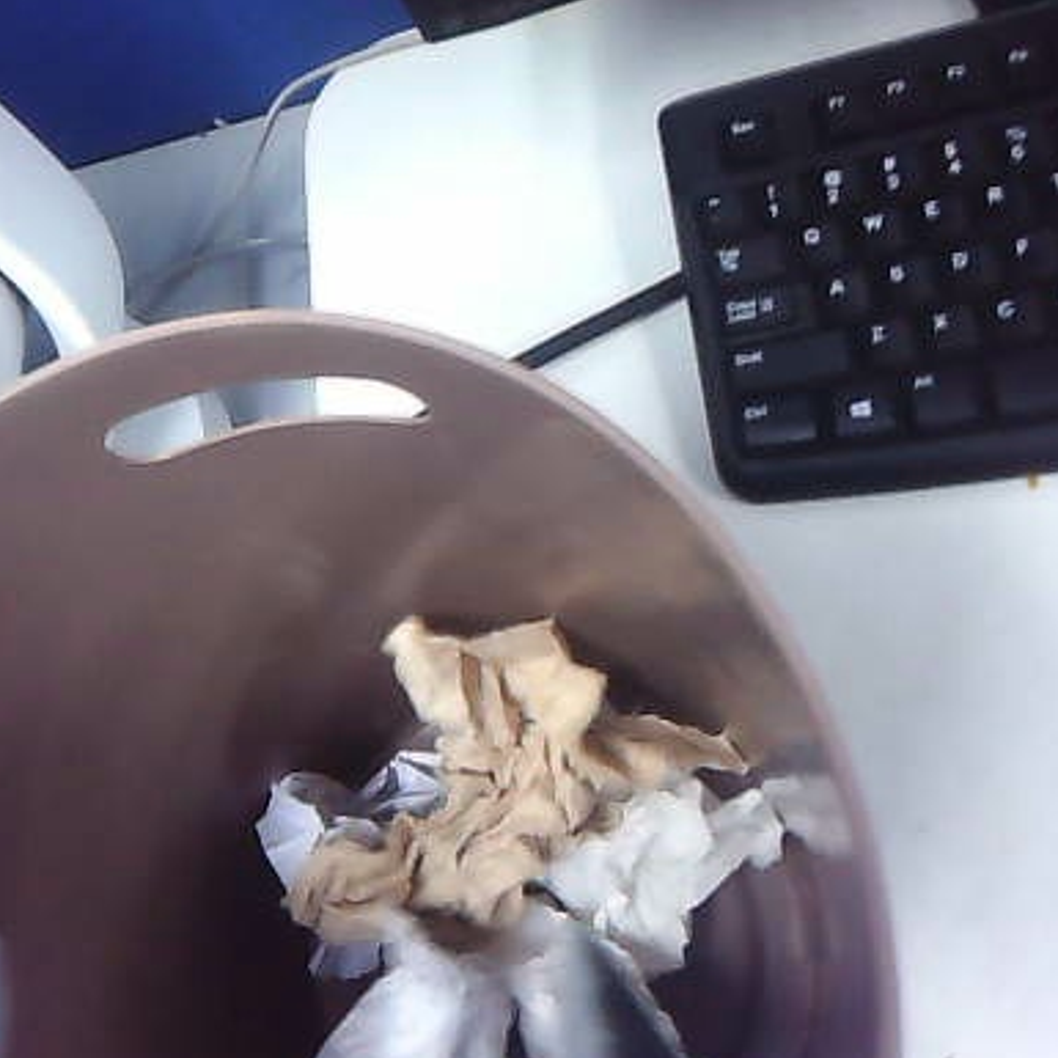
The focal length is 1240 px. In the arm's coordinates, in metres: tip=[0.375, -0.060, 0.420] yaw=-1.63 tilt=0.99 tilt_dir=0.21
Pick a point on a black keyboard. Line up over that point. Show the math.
Black keyboard: pixel (963, 243)
Where the gripper would land: (757, 1006)
Offset right in the picture ≈ 0.088 m
Offset up in the picture ≈ 0.220 m
Picture right, in the arm's axes = (cos(yaw), sin(yaw)) = (cos(-1.63), sin(-1.63)) = (-0.059, -0.998)
Picture up, in the arm's axes = (-sin(yaw), cos(yaw)) = (0.998, -0.059)
Move = offset right · picture right + offset up · picture up = 0.088 · (-0.059, -0.998) + 0.220 · (0.998, -0.059) = (0.214, -0.101) m
Target = tip + move = (0.375, -0.060) + (0.214, -0.101) = (0.589, -0.161) m
Distance to move = √(0.214² + (-0.101)²) = 0.237 m
Lined up to begin with (within 0.02 m)? 0.237 ≥ 0.02, so no
